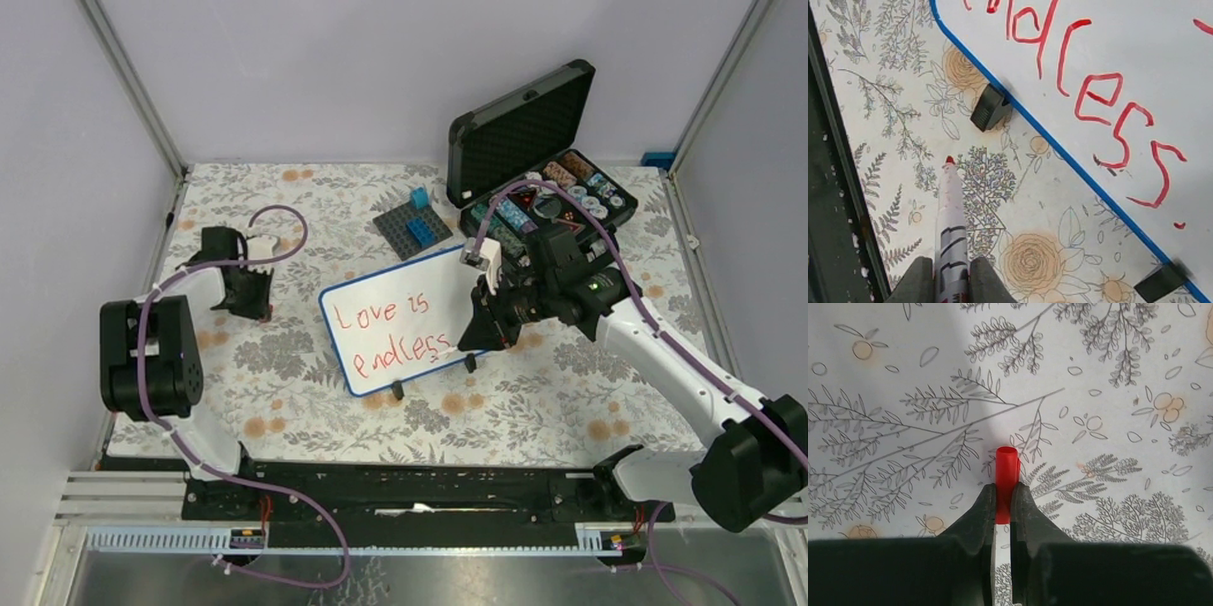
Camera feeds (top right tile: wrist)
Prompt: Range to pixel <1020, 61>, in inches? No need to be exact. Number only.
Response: 12

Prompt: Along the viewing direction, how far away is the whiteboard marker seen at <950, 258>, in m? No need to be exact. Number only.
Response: 0.14

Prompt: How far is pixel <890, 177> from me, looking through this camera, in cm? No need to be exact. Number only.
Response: 37

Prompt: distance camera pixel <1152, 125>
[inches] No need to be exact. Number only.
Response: 9

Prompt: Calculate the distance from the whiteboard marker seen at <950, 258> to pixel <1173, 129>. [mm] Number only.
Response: 133

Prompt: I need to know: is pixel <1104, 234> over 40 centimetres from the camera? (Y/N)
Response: N.

